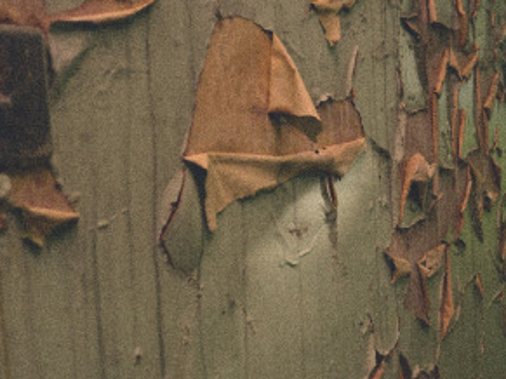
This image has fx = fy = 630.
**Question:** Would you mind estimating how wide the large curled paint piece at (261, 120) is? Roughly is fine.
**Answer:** 7 cm

